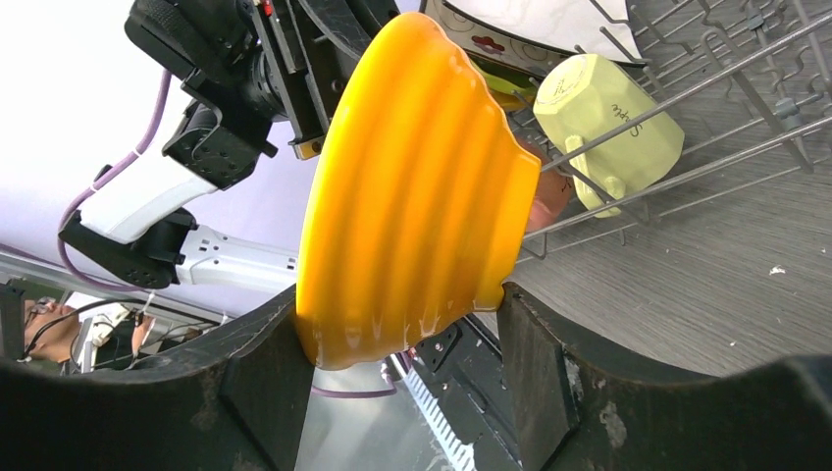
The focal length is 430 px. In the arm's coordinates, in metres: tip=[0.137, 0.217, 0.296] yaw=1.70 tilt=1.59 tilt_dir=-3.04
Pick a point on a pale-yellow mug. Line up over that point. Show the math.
Pale-yellow mug: pixel (603, 118)
Spot straight below the gripper: (753, 436)
Gap right in the picture ≈ 0.042 m, after correcting for the viewing angle (in raw pixels, the point is left of the landing spot)
Gap up in the picture ≈ 0.196 m
Picture right, in the arm's axes = (cos(yaw), sin(yaw)) = (cos(1.70), sin(1.70)) = (-0.129, 0.992)
Picture up, in the arm's axes = (-sin(yaw), cos(yaw)) = (-0.992, -0.129)
Move = gap right × picture right + gap up × picture up = 0.042 × (-0.129, 0.992) + 0.196 × (-0.992, -0.129) = (-0.200, 0.016) m
Target = tip + move = (0.137, 0.217) + (-0.200, 0.016) = (-0.063, 0.233) m
Distance to move = √((-0.200)² + 0.016²) = 0.201 m
Lined up to begin with (within 0.02 m)? 0.201 ≥ 0.02, so no
